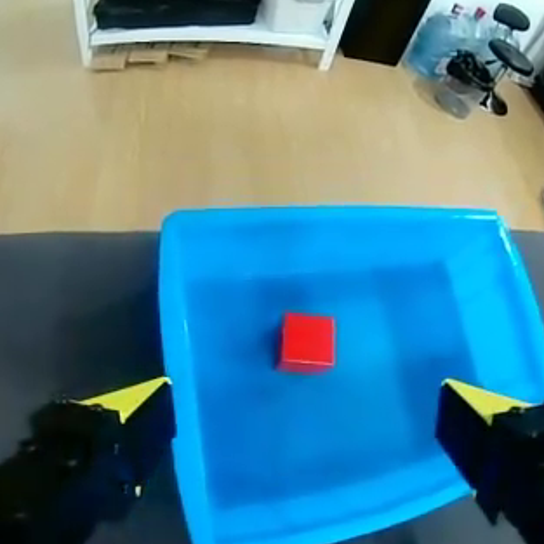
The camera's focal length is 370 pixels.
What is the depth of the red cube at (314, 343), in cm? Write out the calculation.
Actual span: about 3.2 cm
Edges: (279, 342), (335, 344)
Span in pixels = sqrt((335 - 279)^2 + (344 - 342)^2) = 56 px
Distance = focal length * actual span / span in pixels = 370 * 3.2 / 56 = 21.1 cm
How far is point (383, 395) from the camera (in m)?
0.23
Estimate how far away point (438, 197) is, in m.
1.39
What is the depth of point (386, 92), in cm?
161.7
